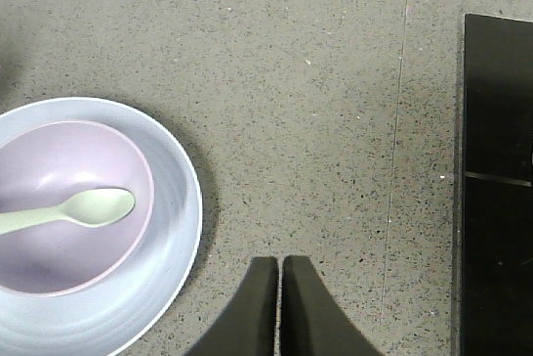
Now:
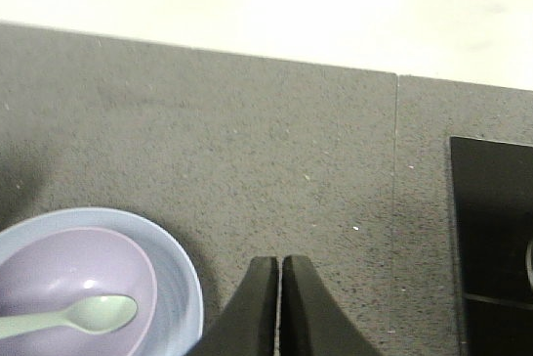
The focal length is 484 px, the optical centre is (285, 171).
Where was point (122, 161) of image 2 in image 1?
[106, 43]
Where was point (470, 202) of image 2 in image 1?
[479, 89]
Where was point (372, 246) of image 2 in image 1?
[374, 137]
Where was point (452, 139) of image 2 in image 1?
[467, 16]
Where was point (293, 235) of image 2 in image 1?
[292, 125]
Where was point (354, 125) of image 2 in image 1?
[360, 0]
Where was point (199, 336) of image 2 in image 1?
[199, 229]
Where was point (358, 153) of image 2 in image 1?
[364, 33]
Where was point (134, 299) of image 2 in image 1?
[131, 192]
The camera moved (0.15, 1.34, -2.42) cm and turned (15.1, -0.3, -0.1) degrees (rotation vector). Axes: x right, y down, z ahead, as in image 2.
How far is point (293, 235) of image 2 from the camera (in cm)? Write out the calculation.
Same point in image 1: (292, 125)
Lens distortion: small
Without the rotation = (292, 125) rotated by (-15.1, 0.3, 0.1) degrees = (295, 253)
Disparity in y = 253 - 235 = 18 px
Pixels from centre = 253 - 171 = 82 px
Depth = (focal length × move down - pixels from centre × move ahead) / disparity = (484 × 1.34 - 82 × (-2.42)) / 18 = (648.56 - (-198.44)) / 18 = 847 / 18 = 47.1 cm
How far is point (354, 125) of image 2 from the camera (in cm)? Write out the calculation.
Same point in image 1: (360, 0)
Lens distortion: small
Without the rotation = (360, 0) rotated by (-15.1, 0.3, 0.1) degrees = (359, 134)
Disparity in y = 134 - 125 = 9 px, too small to triangulate
Depth ≈ 56.8 cm
